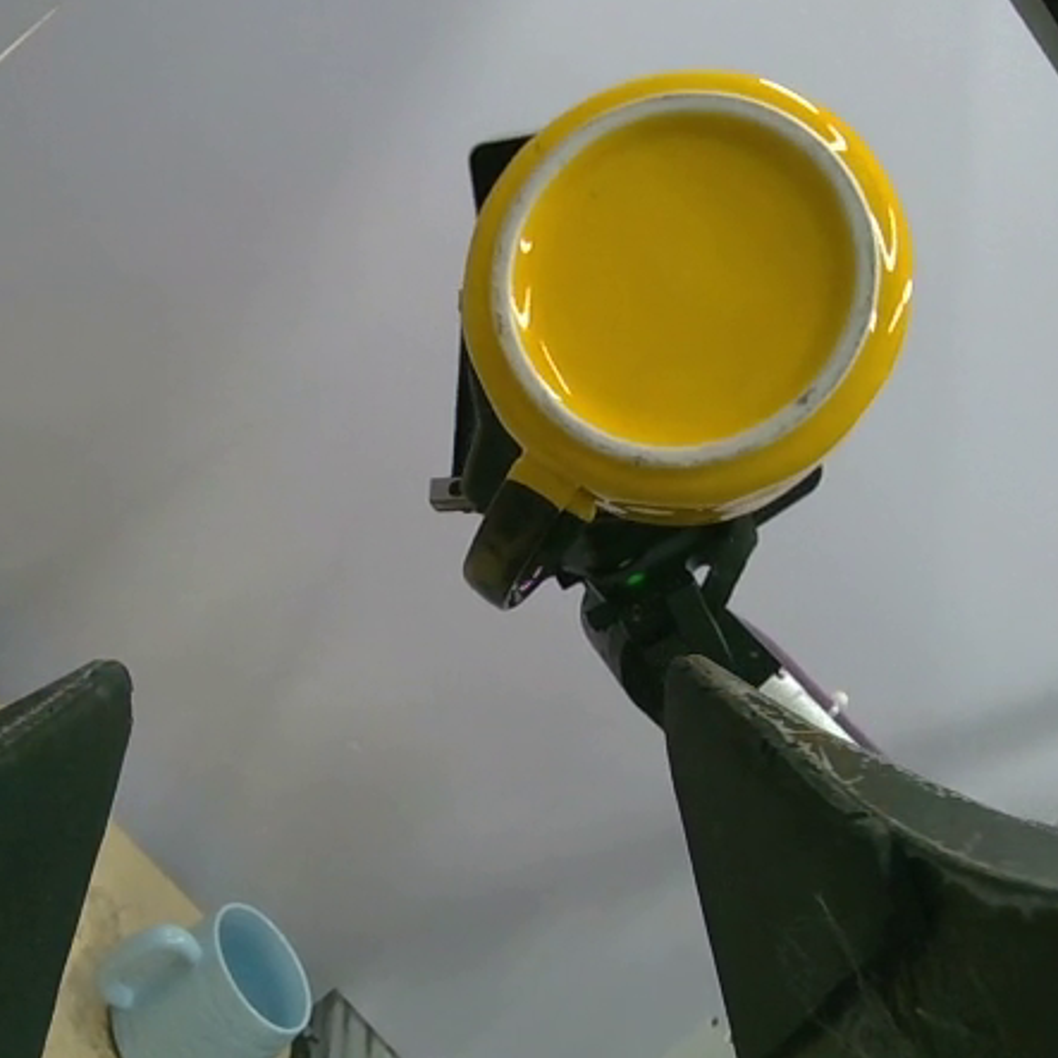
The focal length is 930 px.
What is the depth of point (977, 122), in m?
0.693
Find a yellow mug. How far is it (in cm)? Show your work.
Pixel: (686, 287)
Edges: (467, 341), (902, 333)
Size in pixels = sqrt((902 - 467)**2 + (341 - 333)**2) = 435 px
Real size ~ 7.9 cm
Depth = focal length * real size / size in pixels = 930 * 7.9 / 435 = 16.9 cm
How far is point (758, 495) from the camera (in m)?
0.178
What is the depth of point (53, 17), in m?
0.680
